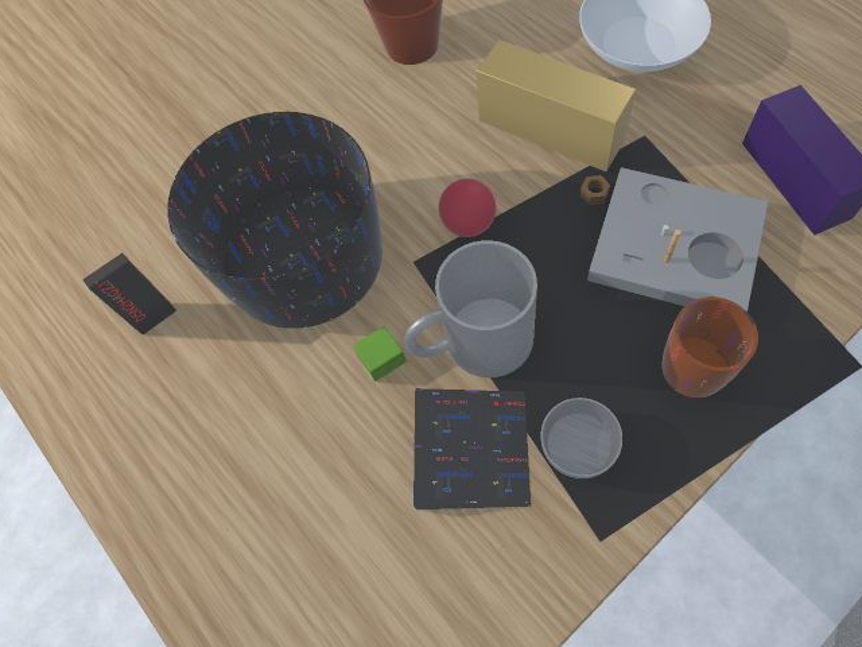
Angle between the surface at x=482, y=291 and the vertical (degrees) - 0°
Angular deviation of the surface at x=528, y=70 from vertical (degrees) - 90°
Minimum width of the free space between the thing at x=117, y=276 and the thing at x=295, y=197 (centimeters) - 4.5 centimetres
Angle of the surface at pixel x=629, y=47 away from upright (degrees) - 90°
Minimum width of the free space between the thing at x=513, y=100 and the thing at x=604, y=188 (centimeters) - 1.6 centimetres
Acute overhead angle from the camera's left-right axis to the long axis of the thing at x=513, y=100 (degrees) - 31°
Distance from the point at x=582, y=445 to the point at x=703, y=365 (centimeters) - 12.3 centimetres
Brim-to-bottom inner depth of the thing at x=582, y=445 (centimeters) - 2.3 centimetres
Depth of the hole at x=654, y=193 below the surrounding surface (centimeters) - 0.4 centimetres
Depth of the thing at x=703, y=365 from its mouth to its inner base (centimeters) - 6.9 centimetres
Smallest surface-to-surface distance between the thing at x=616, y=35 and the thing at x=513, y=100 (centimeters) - 5.7 centimetres
